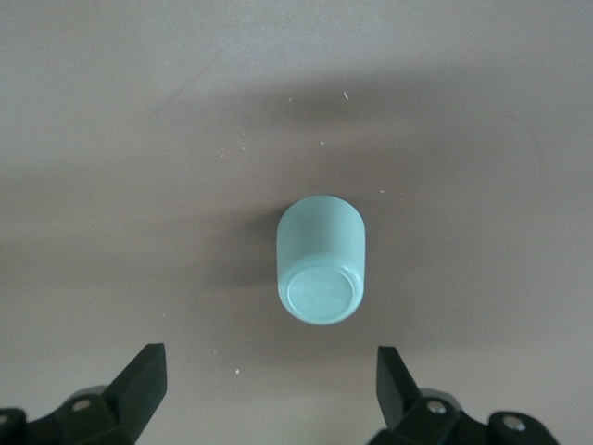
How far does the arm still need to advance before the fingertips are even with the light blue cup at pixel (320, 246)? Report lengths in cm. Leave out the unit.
7.9
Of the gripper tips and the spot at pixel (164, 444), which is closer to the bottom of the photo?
the spot at pixel (164, 444)
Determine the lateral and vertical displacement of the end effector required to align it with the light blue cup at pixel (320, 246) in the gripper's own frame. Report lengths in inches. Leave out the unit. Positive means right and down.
(1.0, -1.4)
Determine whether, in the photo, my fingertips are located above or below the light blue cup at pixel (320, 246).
below
